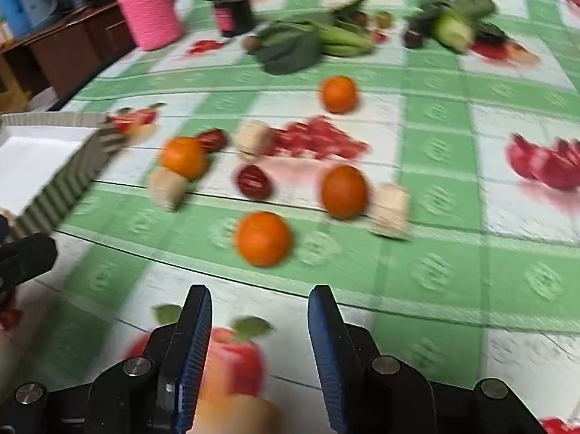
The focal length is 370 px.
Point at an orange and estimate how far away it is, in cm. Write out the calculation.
Position in the image: (262, 237)
Edge pixels: (243, 218), (283, 258)
Span in the image = √((283 - 243)² + (258 - 218)²) = 57 px
Real span ≈ 3.1 cm
Distance = focal length · real span / span in the image = 370 · 3.1 / 57 = 20.1 cm
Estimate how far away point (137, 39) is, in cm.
52.3
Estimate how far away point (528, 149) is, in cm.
21.5
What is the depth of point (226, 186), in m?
0.259
